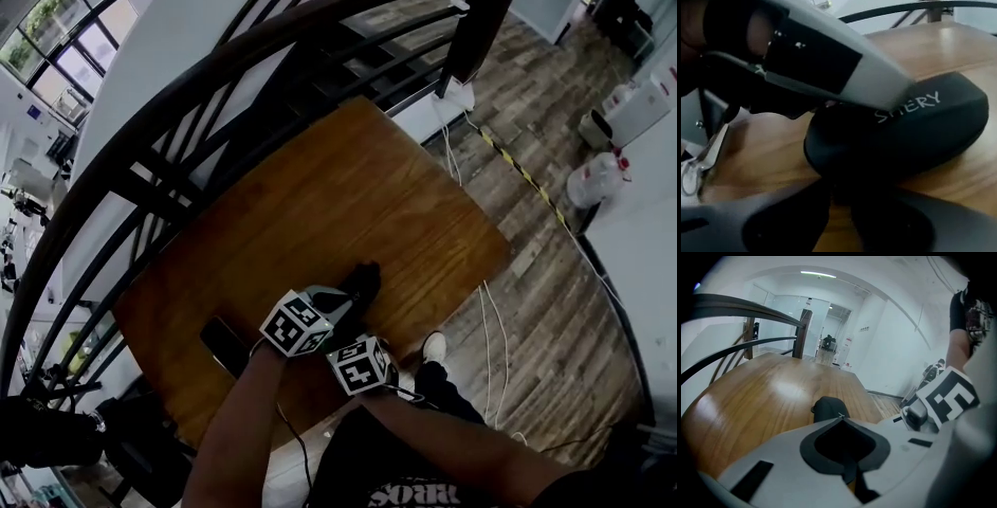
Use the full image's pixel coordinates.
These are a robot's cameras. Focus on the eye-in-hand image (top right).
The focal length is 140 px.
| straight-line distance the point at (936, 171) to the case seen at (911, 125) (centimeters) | 6 |
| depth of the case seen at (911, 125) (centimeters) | 8 |
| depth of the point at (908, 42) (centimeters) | 28 |
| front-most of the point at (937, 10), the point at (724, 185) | point at (724, 185) |
